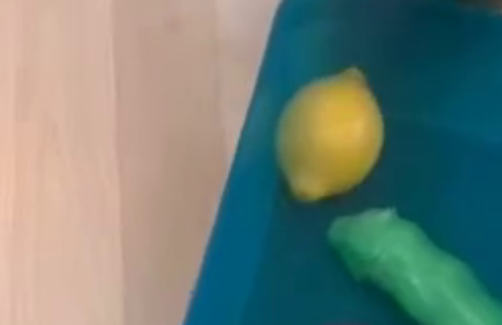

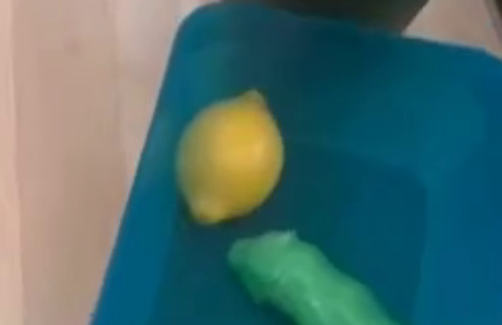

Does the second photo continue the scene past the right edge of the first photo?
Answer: yes
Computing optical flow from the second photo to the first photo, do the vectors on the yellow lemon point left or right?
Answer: right
